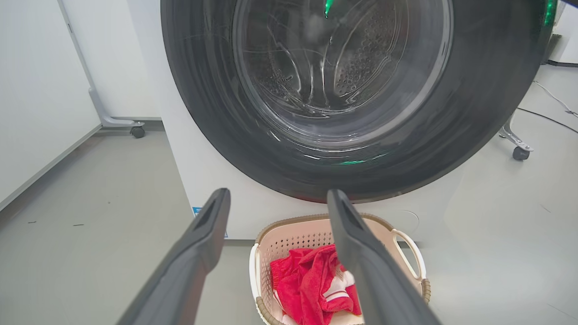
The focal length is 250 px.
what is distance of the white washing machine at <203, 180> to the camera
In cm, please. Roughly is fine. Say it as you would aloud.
Fifty-three centimetres
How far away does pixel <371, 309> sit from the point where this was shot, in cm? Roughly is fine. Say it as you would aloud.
Seven centimetres
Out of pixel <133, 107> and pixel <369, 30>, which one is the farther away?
Pixel <133, 107>
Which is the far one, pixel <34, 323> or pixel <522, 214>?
Pixel <522, 214>
